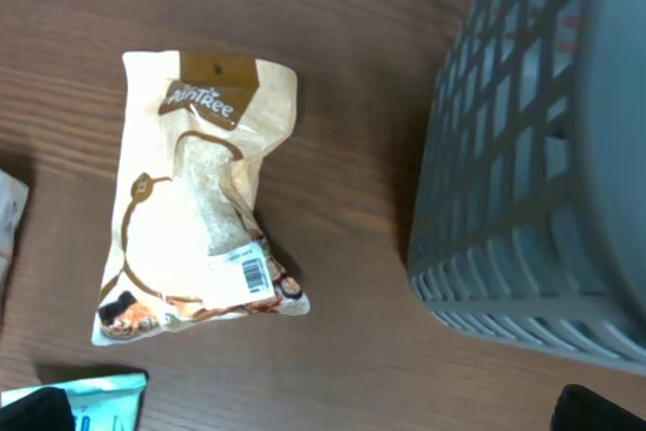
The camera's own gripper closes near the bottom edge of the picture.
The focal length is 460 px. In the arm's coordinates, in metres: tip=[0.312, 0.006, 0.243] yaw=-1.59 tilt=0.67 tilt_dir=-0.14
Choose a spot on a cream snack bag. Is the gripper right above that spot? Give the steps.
Cream snack bag: at (194, 272)
Spot straight below the gripper: (255, 366)
Offset right in the image ≈ -0.045 m
Offset up in the image ≈ 0.065 m
Image right, in the arm's axes = (cos(yaw), sin(yaw)) = (cos(-1.59), sin(-1.59)) = (-0.019, -1.000)
Image up, in the arm's axes = (-sin(yaw), cos(yaw)) = (1.000, -0.019)
Move = offset right * image right + offset up * image up = -0.045 * (-0.019, -1.000) + 0.065 * (1.000, -0.019) = (0.066, 0.044) m
Goal = tip + move = (0.312, 0.006) + (0.066, 0.044) = (0.378, 0.050) m
Length of the move = sqrt(0.066^2 + 0.044^2) = 0.079 m
Lined up (within 0.02 m)? 0.079 >= 0.02, so no
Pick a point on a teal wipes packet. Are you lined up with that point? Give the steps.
Teal wipes packet: at (106, 398)
Spot straight below the gripper: (255, 366)
Offset right in the image ≈ -0.101 m
Offset up in the image ≈ -0.021 m
Image right, in the arm's axes = (cos(yaw), sin(yaw)) = (cos(-1.59), sin(-1.59)) = (-0.019, -1.000)
Image up, in the arm's axes = (-sin(yaw), cos(yaw)) = (1.000, -0.019)
Move = offset right * image right + offset up * image up = -0.101 * (-0.019, -1.000) + (-0.021) * (1.000, -0.019) = (-0.019, 0.101) m
Goal = tip + move = (0.312, 0.006) + (-0.019, 0.101) = (0.293, 0.107) m
Length of the move = sqrt((-0.019)^2 + 0.101^2) = 0.103 m
Lined up (within 0.02 m)? 0.103 >= 0.02, so no
